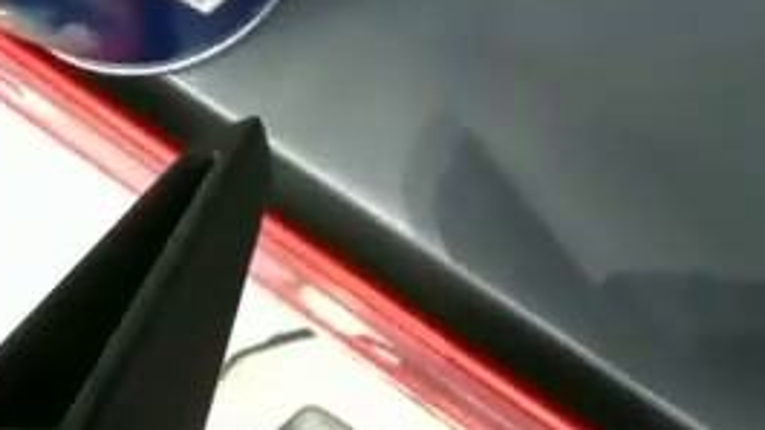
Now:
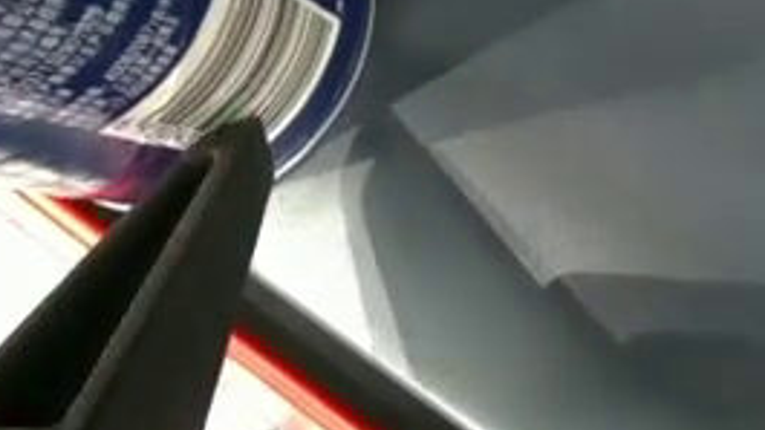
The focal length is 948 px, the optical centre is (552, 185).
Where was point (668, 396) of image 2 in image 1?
[579, 212]
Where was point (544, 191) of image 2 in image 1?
[470, 41]
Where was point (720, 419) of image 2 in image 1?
[625, 230]
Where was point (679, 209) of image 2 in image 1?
[588, 50]
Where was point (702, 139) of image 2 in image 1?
out of view
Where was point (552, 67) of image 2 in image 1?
out of view
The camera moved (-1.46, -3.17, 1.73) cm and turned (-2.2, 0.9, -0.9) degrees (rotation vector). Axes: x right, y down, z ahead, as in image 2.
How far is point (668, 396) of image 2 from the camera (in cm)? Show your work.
Match in image 1: (579, 212)
Lens distortion: small
Without the rotation = (579, 212) rotated by (2.2, -0.9, 0.9) degrees = (564, 176)
Shift in y = 176 - 396 = -220 px
Pixels from centre = 176 - 185 = -9 px
Depth = (focal length · move down - pixels from centre · move ahead) / shift = (948 · (-3.17) - (-9) · 1.73) / (-220) = (-3005.16 - (-15.57)) / (-220) = -2989.59 / (-220) = 13.6 cm
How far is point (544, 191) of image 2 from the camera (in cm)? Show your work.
Match in image 1: (470, 41)
Lens distortion: small
Without the rotation = (470, 41) rotated by (2.2, -0.9, 0.9) degrees = (457, 2)
Shift in y = 2 - 191 = -189 px
Pixels from centre = 2 - 185 = -183 px
Depth = (focal length · move down - pixels from centre · move ahead) / shift = (948 · (-3.17) - (-183) · 1.73) / (-189) = (-3005.16 - (-316.59)) / (-189) = -2688.57 / (-189) = 14.2 cm
